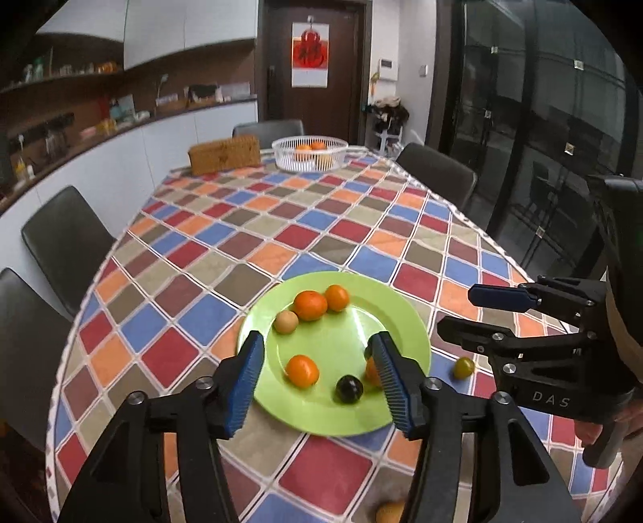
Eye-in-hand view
If the camera can't move and both are equally far away, which of the orange at pixel (x=309, y=305) or the woven box at pixel (x=231, y=153) would need a more telephoto setting to fill the picture?
=> the orange
If the woven box at pixel (x=231, y=153) were tagged 'large' and the orange at pixel (x=309, y=305) tagged 'small', would the tags be wrong?
=> no
